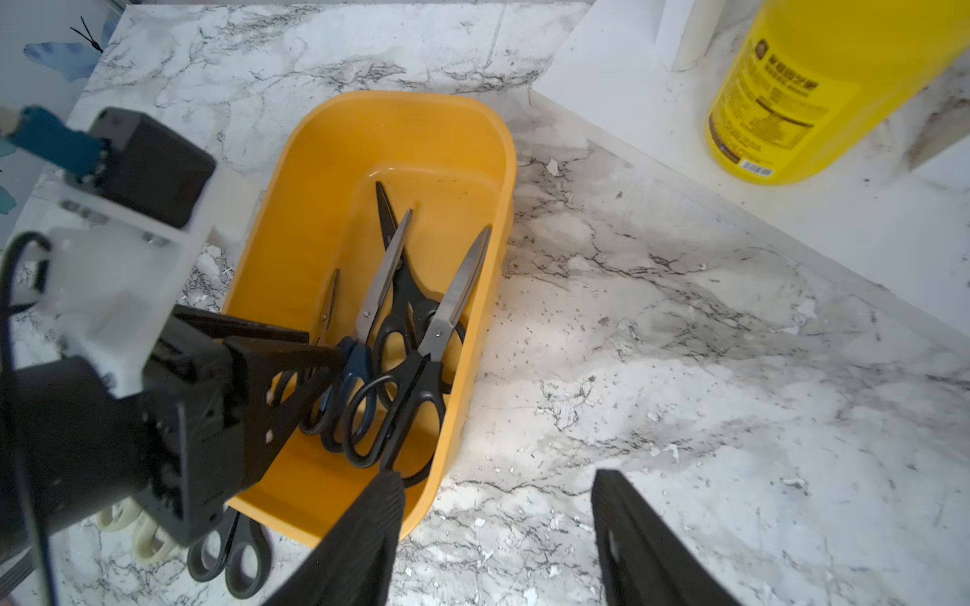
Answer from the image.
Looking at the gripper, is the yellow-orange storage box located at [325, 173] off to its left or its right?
left
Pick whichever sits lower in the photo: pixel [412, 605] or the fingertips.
pixel [412, 605]
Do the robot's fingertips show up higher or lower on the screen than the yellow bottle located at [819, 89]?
lower
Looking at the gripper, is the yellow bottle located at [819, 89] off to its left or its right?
right
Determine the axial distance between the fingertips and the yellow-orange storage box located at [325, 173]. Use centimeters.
about 19.6 cm
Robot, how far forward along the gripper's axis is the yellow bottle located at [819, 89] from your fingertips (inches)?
about 3.9 in
